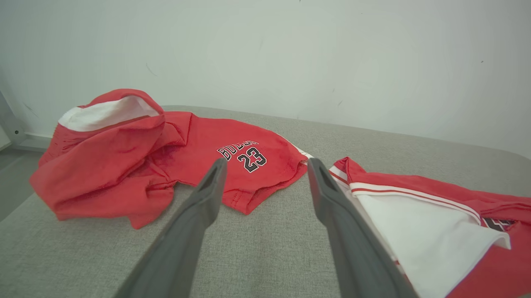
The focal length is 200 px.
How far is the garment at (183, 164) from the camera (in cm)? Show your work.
Real size ≈ 28.8 cm
Edge pixels: (48, 149), (299, 177)
Size in pixels = sqrt((299 - 48)^2 + (177 - 149)^2) = 253 px
Distance = focal length * real size / size in pixels = 200 * 28.8 / 253 = 22.8 cm
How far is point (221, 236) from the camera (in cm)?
20.4
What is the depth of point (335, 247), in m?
0.072
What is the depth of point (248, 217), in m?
0.223
